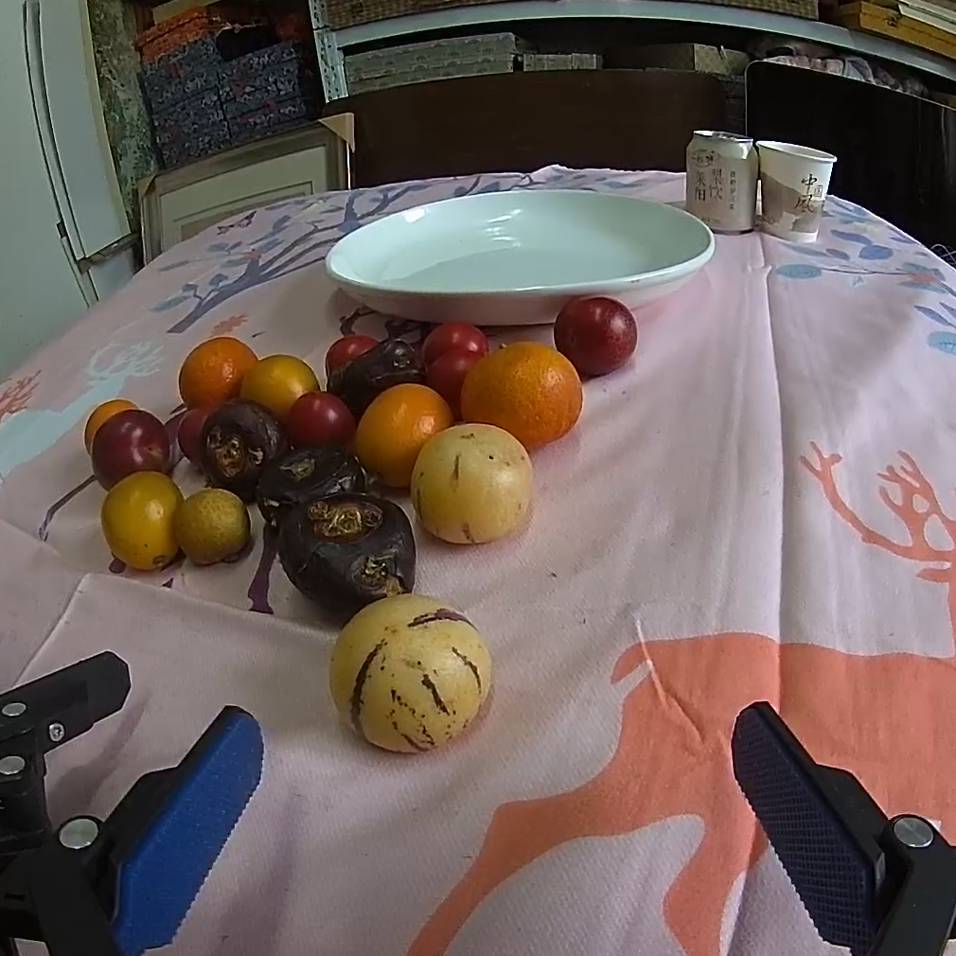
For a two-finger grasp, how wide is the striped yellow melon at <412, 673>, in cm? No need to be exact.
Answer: About 4 cm
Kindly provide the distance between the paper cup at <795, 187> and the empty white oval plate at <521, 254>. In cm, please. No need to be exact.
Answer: About 25 cm
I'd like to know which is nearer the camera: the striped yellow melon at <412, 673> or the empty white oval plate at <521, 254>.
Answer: The striped yellow melon
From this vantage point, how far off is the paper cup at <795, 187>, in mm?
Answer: About 373 mm
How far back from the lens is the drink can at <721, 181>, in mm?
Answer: About 396 mm
